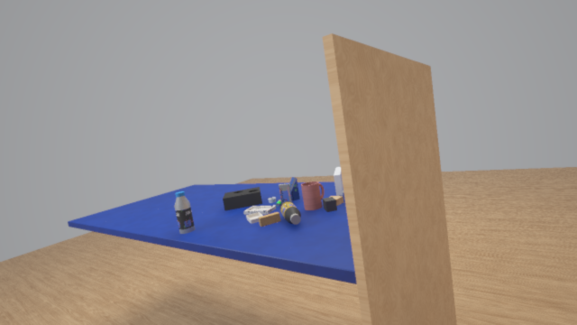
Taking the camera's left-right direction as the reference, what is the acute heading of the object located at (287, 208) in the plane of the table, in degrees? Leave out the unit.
79

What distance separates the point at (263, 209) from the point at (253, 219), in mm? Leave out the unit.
139

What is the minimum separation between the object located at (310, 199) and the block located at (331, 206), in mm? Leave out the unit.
16

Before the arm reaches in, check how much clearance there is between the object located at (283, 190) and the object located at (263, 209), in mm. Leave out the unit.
52

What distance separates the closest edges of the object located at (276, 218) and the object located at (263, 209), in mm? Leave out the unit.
105

